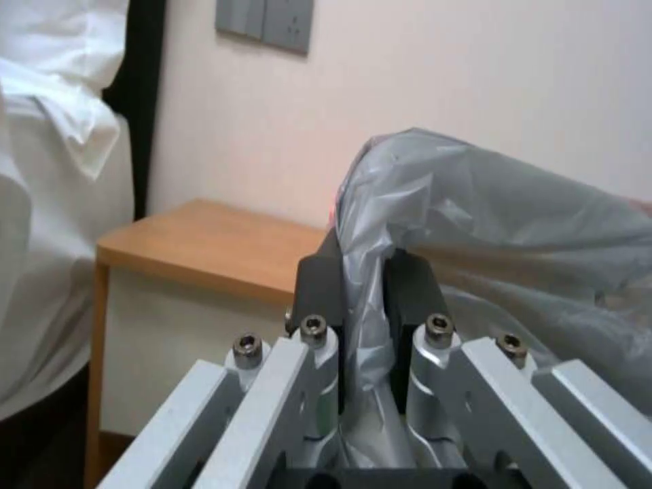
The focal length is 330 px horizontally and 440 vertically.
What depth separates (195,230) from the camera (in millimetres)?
441

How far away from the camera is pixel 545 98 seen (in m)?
0.664

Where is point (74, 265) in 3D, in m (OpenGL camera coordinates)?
(-0.291, -0.021, -0.388)

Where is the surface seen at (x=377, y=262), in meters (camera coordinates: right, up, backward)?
(0.019, -0.005, -0.117)

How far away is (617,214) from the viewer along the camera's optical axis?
137mm

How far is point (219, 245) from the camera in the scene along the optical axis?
0.409m

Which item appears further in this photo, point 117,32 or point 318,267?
point 117,32

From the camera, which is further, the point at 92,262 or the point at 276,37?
the point at 276,37

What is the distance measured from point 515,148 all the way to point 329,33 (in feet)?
1.355

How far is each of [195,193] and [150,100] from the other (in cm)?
14.4

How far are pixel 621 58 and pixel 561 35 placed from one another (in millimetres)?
131

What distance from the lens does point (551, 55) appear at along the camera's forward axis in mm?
653

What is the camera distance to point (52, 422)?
17.13 inches

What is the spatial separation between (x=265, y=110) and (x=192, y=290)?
0.375m

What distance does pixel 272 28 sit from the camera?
0.613 meters

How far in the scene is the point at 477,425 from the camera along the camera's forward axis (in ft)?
0.249

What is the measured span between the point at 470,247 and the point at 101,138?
44.6 centimetres

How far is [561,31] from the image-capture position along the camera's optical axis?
647 millimetres

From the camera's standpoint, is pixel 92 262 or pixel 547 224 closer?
pixel 547 224

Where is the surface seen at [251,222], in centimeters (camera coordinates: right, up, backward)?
(-12.3, 2.6, -56.7)

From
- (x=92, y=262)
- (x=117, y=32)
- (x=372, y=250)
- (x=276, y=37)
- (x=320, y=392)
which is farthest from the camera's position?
(x=276, y=37)

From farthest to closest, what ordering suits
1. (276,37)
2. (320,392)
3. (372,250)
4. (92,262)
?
1. (276,37)
2. (92,262)
3. (372,250)
4. (320,392)

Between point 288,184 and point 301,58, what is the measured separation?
0.178 m
